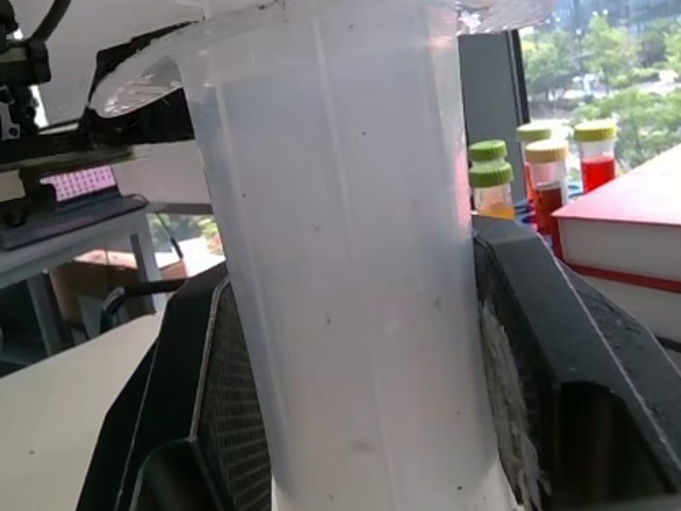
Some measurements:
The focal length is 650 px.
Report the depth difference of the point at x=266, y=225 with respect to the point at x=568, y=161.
My estimate is -460 mm.
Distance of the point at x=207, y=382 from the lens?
Looks like 72 mm.
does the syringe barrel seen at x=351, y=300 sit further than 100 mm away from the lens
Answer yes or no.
no
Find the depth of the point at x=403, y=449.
84 mm, roughly.
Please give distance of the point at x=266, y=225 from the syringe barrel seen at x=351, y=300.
Estimated: 13 mm.
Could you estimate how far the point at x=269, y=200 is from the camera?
It's 75 mm away.
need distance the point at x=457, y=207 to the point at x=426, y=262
That's roughly 8 mm.
